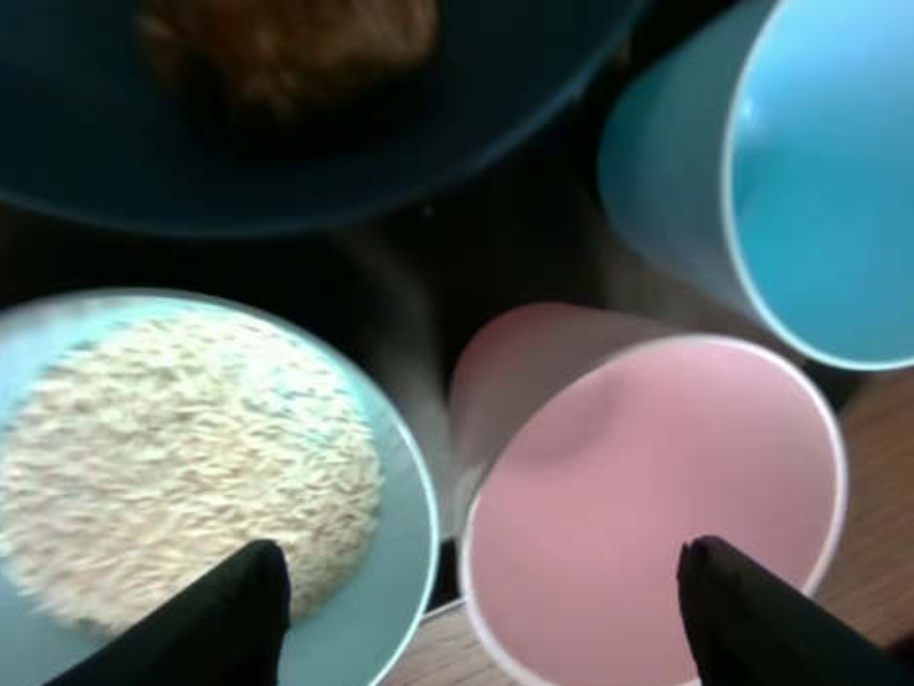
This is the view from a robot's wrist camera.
Is the light-blue cup @ column 849, row 155 within reach for the gripper fingertips if they can only go 2 inches in a straight line? (yes/no)
No.

Please say whether the light-blue cup @ column 849, row 155 appears left or right of the dark-blue bowl @ column 14, row 97 in the photo.
Right.

Would the gripper fingertips undershoot the dark-blue bowl @ column 14, row 97 given a forward move of 1.3 inches? (yes/no)
Yes.

